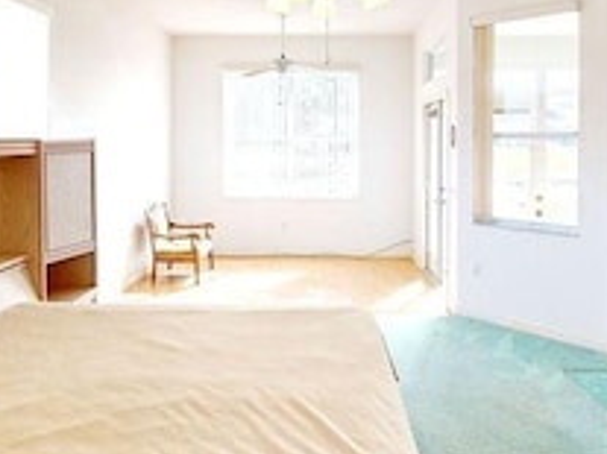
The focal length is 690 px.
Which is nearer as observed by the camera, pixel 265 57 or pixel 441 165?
pixel 441 165

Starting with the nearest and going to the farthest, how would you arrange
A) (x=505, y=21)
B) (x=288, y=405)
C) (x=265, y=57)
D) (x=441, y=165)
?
(x=288, y=405) < (x=505, y=21) < (x=441, y=165) < (x=265, y=57)

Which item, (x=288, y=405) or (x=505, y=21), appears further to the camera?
(x=505, y=21)

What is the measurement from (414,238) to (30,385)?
6.42 meters

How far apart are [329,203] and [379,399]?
247 inches

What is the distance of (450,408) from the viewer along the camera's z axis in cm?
381

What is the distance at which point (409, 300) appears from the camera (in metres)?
6.36

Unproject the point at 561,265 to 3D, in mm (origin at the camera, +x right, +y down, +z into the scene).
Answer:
(1834, 231, 4982)

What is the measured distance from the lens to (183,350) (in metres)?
2.68

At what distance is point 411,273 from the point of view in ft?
24.8

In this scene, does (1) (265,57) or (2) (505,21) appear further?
(1) (265,57)

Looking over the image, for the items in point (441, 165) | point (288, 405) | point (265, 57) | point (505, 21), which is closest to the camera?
point (288, 405)

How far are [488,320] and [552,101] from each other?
176cm

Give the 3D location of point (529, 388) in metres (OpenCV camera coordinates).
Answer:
(1.29, 0.88, 4.09)

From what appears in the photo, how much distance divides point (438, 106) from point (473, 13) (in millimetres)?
1502

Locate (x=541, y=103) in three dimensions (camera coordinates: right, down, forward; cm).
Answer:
(178, -95, 508)

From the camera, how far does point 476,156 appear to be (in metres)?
5.45

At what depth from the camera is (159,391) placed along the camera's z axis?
2.26m

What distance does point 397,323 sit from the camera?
5.55 m

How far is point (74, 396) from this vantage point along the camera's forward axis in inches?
87.3

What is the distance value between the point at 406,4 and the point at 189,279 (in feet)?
11.3

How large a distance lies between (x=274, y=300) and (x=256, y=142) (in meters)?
2.74

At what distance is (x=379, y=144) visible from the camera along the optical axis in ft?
27.2
